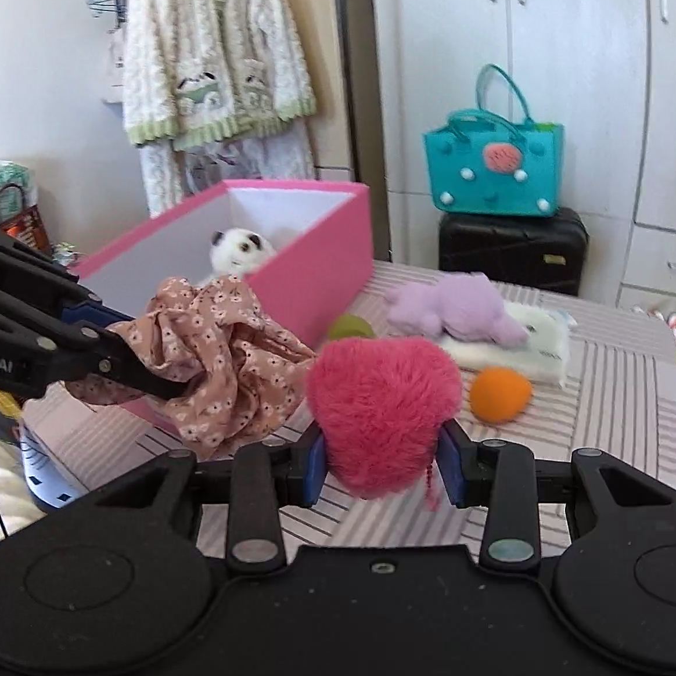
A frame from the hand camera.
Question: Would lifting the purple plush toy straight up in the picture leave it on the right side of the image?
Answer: yes

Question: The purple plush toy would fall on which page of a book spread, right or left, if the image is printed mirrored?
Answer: left

